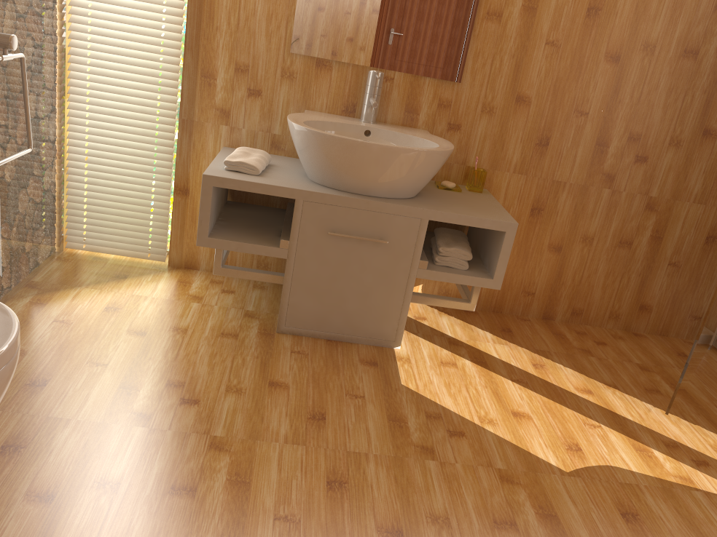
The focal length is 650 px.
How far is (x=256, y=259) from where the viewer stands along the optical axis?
2874mm

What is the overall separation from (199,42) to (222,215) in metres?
0.68

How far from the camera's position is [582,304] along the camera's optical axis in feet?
9.95

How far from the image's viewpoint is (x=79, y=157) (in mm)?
2679

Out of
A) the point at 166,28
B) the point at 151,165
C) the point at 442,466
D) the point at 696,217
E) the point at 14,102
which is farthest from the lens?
the point at 696,217

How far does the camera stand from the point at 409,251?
236 centimetres

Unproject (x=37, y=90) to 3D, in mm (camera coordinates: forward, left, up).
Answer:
(2316, 1151, 639)

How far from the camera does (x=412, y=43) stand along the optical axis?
2567 millimetres

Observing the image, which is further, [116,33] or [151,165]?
[151,165]

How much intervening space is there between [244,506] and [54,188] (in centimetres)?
166

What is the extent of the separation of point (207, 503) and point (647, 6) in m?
2.42

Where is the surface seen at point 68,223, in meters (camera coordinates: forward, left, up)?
(2.78, 1.25, 0.20)

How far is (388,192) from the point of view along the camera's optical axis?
233 centimetres

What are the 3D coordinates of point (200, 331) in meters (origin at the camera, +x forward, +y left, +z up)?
(2.37, 0.58, -0.23)

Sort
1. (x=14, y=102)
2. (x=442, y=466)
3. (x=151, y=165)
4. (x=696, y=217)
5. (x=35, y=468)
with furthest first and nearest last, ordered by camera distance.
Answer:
(x=696, y=217)
(x=151, y=165)
(x=14, y=102)
(x=442, y=466)
(x=35, y=468)

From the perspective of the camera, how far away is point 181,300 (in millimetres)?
2570

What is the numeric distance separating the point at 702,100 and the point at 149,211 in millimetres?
2383

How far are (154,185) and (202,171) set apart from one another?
0.22 meters

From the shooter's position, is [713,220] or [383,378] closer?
[383,378]

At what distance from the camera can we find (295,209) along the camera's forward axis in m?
2.28

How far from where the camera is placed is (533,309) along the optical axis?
119 inches

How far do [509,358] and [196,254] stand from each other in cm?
141
